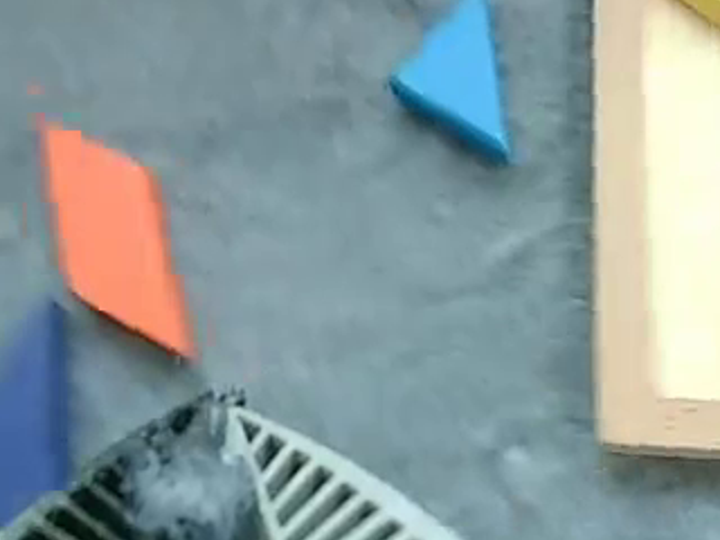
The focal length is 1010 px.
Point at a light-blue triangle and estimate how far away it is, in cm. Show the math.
Location: (446, 82)
Edge pixels: (393, 89), (495, 73)
Apparent size = sqrt((495 - 393)^2 + (89 - 73)^2) = 103 px
True size: about 2.3 cm
Distance = focal length * true size / apparent size = 1010 * 2.3 / 103 = 22.6 cm
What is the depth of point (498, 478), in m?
0.205
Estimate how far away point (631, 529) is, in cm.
19.4
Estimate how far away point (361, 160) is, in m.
0.240
